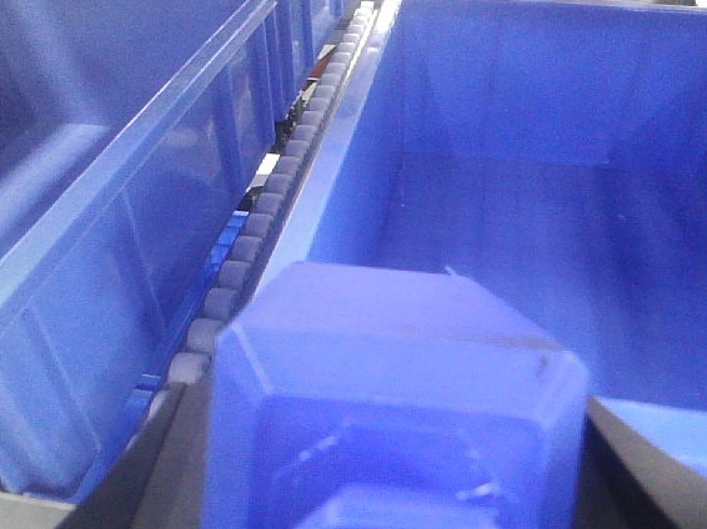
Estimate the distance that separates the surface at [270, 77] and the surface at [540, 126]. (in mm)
Around 290 millimetres.
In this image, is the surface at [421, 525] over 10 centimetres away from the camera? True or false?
False.
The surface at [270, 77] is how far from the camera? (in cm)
Around 66.0 centimetres.
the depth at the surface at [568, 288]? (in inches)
Around 20.5 inches.
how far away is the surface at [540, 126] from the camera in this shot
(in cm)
Around 63.6 centimetres.
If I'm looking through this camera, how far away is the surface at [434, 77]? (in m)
Around 0.626 metres.
